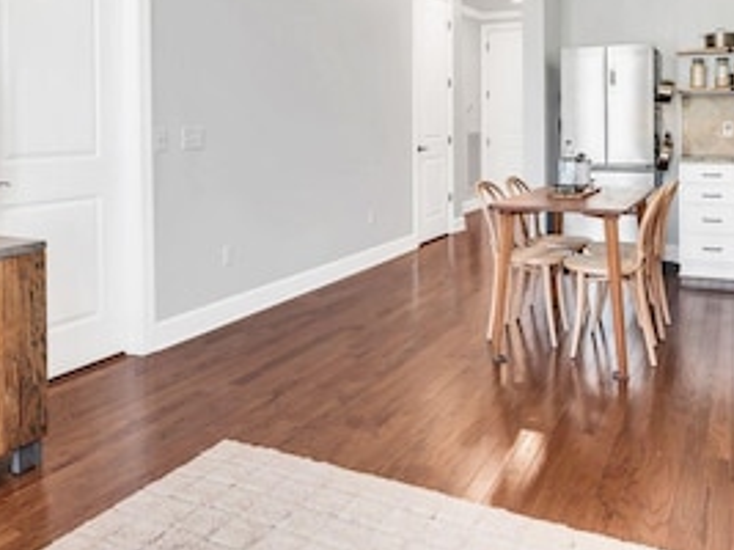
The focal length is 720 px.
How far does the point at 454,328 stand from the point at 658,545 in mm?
2267

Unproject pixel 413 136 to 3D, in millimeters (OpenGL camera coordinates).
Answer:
(449, 1342, -6682)

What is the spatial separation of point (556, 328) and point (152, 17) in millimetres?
2825

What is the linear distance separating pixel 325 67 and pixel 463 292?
76.4 inches

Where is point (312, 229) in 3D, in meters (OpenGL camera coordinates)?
(-0.39, 0.36, -5.26)

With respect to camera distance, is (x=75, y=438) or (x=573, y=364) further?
(x=573, y=364)

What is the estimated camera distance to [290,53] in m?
4.80

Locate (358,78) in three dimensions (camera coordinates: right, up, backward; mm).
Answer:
(-62, 1617, -5677)

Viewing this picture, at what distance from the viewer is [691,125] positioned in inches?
231

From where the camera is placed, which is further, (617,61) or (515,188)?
(617,61)

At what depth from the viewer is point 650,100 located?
219 inches

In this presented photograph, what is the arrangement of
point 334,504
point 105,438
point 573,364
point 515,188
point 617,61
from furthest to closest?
point 617,61 > point 515,188 > point 573,364 > point 105,438 > point 334,504

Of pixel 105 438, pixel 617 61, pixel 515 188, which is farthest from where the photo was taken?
pixel 617 61

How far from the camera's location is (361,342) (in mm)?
4126

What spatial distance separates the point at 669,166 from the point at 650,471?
4059mm

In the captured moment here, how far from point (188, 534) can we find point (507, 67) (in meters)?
7.92

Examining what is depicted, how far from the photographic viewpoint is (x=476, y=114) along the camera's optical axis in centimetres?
875

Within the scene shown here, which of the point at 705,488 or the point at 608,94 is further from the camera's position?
the point at 608,94

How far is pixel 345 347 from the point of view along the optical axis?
4027 mm

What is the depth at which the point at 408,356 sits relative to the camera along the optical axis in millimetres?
3894

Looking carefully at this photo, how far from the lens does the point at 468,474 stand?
8.60ft

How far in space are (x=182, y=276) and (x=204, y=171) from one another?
61 cm

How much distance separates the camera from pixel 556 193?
4.03m
